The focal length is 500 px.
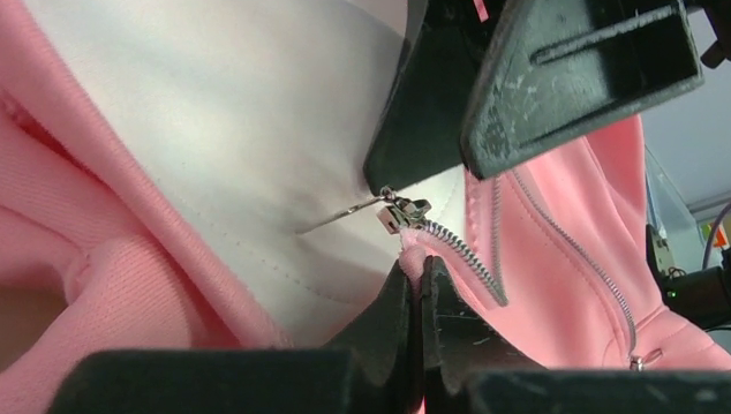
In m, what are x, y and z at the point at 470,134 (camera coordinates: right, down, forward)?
(0.026, -0.018, 0.119)

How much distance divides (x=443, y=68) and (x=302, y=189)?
75mm

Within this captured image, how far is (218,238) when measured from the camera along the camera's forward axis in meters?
0.130

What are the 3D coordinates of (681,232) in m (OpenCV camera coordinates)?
(0.481, 0.039, 0.706)

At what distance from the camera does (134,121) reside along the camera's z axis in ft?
0.414

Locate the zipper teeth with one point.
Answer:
(466, 256)

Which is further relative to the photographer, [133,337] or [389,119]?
[389,119]

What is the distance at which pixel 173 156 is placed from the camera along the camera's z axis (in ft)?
0.427

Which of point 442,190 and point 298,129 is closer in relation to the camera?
point 298,129

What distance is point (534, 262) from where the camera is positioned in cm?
28.6

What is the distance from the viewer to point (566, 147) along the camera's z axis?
0.414 metres

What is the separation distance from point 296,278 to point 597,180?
34.7 cm

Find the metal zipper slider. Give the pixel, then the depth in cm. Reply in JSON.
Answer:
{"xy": [402, 210], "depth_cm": 15.5}

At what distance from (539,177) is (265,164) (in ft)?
0.810

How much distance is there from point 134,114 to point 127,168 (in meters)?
0.035

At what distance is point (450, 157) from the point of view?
18.7 centimetres

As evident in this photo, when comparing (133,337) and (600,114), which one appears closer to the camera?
(133,337)

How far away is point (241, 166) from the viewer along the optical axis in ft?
0.475

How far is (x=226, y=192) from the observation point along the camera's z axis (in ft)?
0.452
